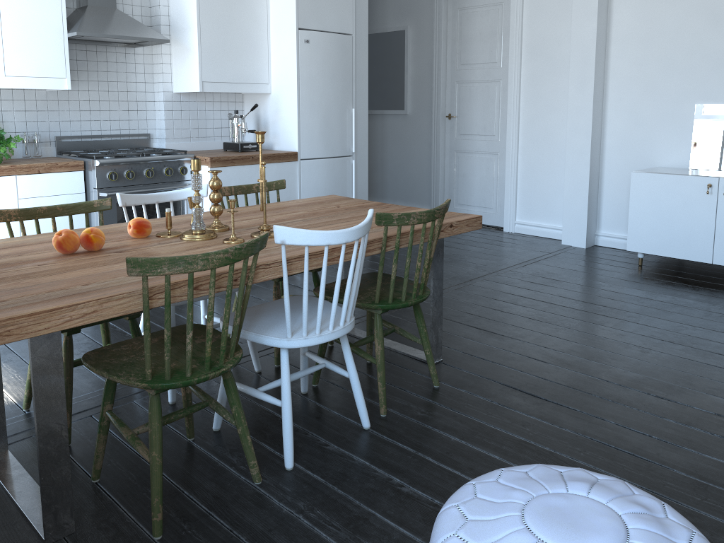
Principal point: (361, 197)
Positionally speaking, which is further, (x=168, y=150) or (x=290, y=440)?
(x=168, y=150)

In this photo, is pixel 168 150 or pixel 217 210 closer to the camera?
pixel 217 210

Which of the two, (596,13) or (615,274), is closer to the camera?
(615,274)

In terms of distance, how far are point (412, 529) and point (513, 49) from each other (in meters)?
4.91

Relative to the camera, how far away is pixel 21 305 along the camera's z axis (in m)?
1.57

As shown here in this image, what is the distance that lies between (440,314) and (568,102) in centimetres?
334

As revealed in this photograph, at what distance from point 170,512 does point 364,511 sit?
0.58 m

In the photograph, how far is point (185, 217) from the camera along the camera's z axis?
2.84m

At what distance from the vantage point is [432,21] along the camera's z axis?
21.6 ft

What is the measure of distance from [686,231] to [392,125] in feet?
11.4

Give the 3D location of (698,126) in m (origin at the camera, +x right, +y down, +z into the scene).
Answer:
(2.62, -0.55, 4.86)

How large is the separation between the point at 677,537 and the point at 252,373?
1.98 meters

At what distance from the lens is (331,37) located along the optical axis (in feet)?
16.1

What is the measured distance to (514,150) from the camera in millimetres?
6017

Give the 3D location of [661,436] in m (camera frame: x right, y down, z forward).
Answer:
(1.11, 0.89, 2.31)

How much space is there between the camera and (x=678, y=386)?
8.93ft

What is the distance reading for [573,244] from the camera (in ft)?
18.0

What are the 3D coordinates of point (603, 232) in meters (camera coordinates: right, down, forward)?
(2.13, 0.31, 5.50)

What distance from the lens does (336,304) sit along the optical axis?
2.14 metres

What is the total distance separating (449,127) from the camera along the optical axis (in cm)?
662

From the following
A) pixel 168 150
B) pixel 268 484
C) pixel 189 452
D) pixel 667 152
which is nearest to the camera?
pixel 268 484

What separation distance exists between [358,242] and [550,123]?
4.11m

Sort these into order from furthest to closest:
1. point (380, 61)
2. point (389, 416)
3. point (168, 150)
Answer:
point (380, 61), point (168, 150), point (389, 416)
